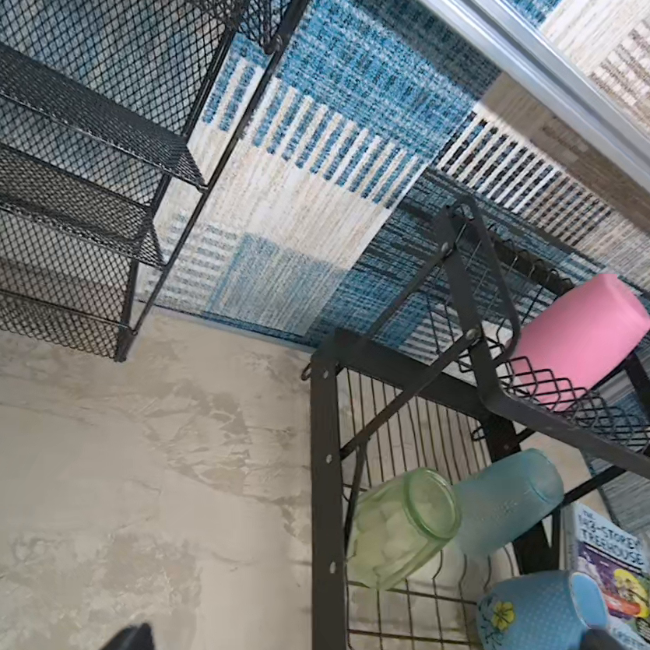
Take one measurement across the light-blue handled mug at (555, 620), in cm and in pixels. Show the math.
True size ~ 12.2 cm
Edges: (477, 620), (607, 620)
Apparent size = 607 - 477 = 130 px
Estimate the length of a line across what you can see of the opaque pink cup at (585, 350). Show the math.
True size ~ 7.1 cm
Edges: (549, 307), (606, 374)
Apparent size = sqrt((606 - 549)**2 + (374 - 307)**2) = 88 px
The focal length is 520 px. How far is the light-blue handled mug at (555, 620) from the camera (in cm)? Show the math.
Distance from the camera = focal length * true size / apparent size = 520 * 12.2 / 130 = 48.8 cm
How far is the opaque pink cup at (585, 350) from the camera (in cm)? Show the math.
Distance from the camera = focal length * true size / apparent size = 520 * 7.1 / 88 = 42.0 cm
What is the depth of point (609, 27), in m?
0.438
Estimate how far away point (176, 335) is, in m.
0.536
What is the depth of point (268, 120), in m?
0.446
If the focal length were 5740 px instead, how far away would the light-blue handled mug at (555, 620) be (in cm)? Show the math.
Distance from the camera = focal length * true size / apparent size = 5740 * 12.2 / 130 = 538.7 cm
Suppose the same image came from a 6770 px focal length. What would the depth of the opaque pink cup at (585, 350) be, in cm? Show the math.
Distance from the camera = focal length * true size / apparent size = 6770 * 7.1 / 88 = 546.2 cm
